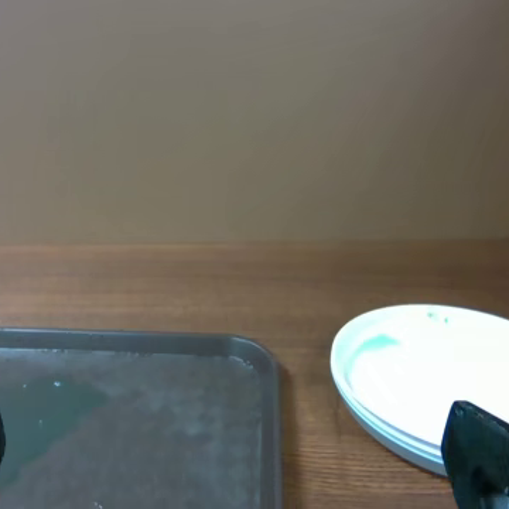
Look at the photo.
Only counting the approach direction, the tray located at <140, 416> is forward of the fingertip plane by 19.0 centimetres.
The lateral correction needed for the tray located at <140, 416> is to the left.
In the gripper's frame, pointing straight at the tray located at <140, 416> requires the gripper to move down.
